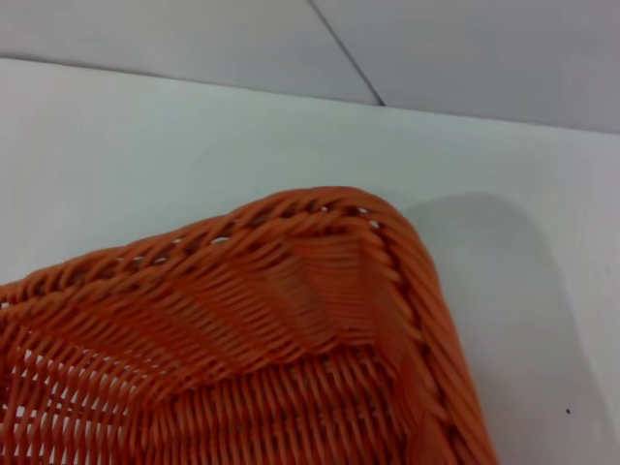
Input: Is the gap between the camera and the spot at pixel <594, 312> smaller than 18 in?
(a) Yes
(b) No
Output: a
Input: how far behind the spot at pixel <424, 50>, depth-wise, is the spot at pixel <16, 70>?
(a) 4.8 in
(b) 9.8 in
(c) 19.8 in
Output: b
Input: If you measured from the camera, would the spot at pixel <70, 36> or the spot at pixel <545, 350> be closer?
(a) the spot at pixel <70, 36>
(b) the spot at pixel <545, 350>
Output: b
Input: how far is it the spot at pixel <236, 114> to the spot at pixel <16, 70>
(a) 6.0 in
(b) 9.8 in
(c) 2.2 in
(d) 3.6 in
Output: b
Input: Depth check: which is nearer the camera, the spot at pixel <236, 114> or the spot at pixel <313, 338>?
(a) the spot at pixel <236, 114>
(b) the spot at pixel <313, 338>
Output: b
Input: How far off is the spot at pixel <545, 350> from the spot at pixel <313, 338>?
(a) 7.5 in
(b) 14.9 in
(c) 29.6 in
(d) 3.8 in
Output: d
